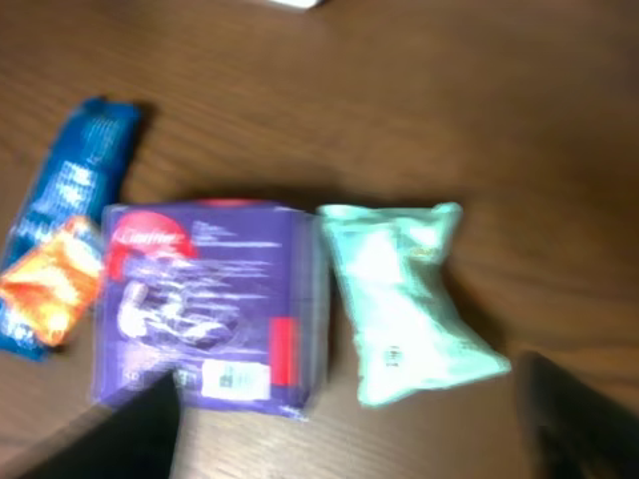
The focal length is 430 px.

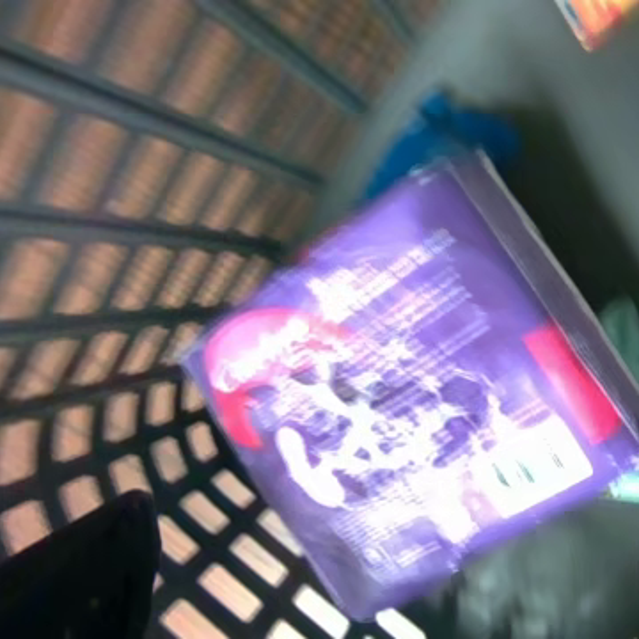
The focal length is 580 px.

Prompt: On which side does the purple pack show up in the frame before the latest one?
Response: left

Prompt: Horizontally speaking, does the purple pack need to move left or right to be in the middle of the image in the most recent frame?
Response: left

